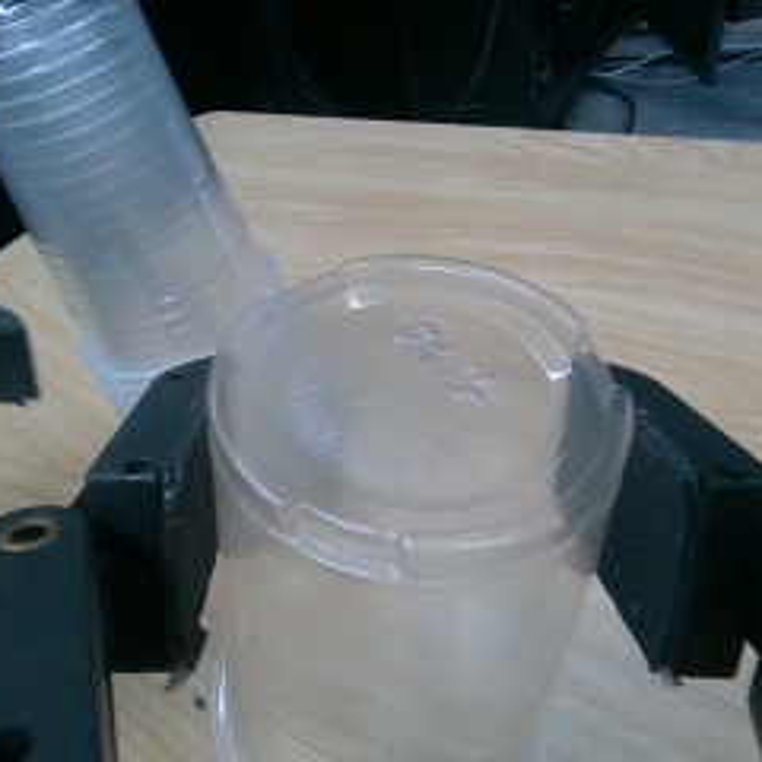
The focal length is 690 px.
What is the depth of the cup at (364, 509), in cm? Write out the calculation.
Physical size ≈ 4.7 cm
Endpoints: (217, 509), (608, 509)
Size in the image = 608 - 217 = 391 px
Depth = focal length · physical size / size in the image = 690 · 4.7 / 391 = 8.3 cm
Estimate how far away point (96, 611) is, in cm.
6.1
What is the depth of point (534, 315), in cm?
9.7
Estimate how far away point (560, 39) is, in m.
1.623
